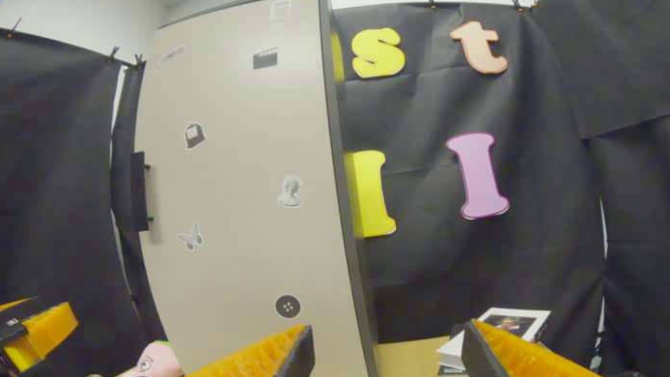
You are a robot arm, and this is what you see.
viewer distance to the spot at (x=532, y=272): 844 mm
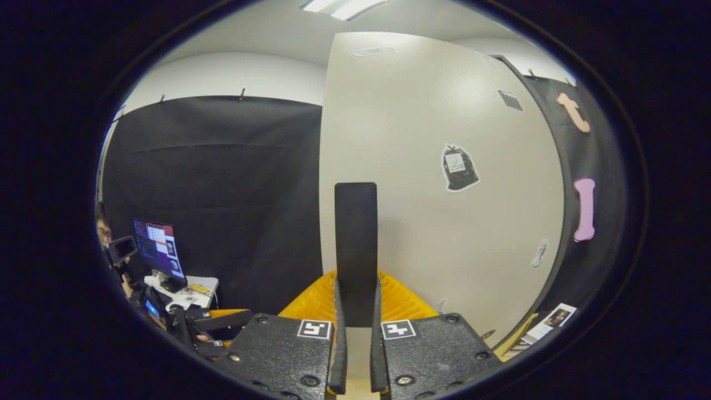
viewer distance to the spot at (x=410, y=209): 163 mm
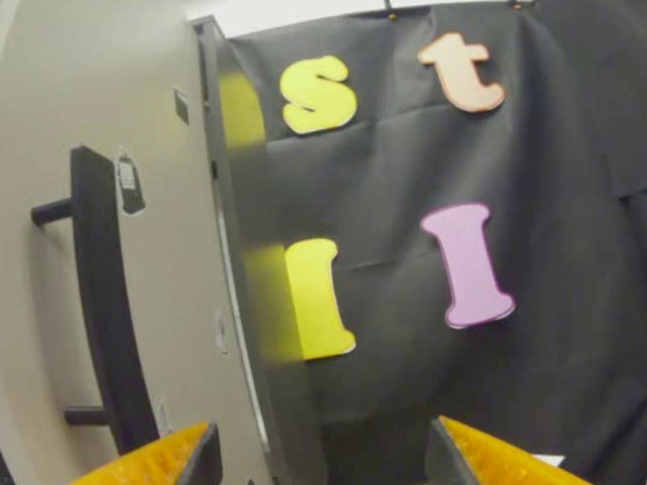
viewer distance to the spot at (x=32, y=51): 138 mm
